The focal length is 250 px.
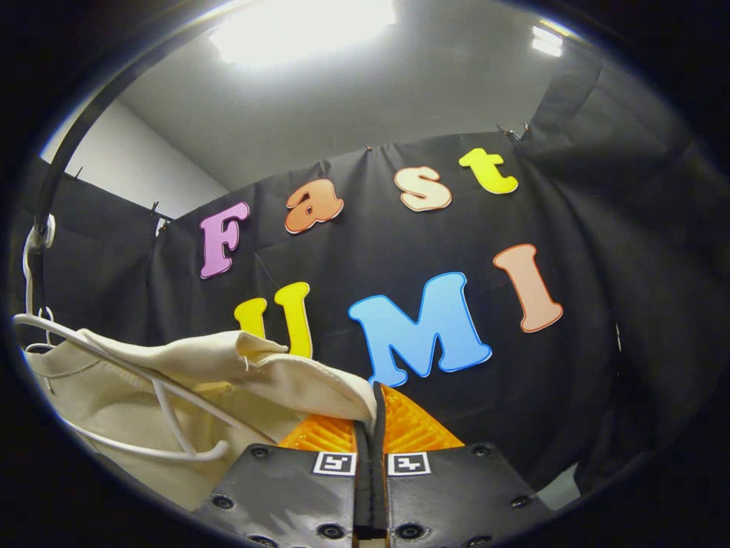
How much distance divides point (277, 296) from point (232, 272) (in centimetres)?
23.6

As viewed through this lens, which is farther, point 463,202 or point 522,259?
point 463,202

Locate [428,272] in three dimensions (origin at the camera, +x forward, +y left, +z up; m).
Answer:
(0.692, -0.185, 0.007)

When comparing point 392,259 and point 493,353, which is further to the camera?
point 392,259

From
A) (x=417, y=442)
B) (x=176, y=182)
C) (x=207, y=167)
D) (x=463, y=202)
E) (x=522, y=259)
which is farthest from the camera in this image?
(x=207, y=167)

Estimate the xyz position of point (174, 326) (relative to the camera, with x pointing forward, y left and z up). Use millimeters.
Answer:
(708, 736, -220)

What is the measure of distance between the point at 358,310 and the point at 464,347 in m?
0.320

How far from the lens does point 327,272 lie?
0.742 m

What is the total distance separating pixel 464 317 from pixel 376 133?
6.755 feet

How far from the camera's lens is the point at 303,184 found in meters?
0.929

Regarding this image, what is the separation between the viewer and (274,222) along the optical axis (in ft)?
2.835

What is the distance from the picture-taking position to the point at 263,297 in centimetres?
73.7

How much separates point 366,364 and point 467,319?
0.310m

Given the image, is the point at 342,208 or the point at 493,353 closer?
the point at 493,353

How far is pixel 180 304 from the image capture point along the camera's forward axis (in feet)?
2.484

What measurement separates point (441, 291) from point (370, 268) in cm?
22.2

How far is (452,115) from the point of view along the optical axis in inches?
66.24

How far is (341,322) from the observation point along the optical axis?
2.222ft

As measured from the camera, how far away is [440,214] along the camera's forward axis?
76.1 centimetres

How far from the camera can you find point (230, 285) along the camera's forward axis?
0.774 metres

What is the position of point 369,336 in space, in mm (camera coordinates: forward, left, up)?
(654, -13, -194)

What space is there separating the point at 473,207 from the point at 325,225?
1.686ft

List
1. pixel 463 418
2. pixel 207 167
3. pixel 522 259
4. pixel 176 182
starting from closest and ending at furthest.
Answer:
pixel 463 418
pixel 522 259
pixel 176 182
pixel 207 167
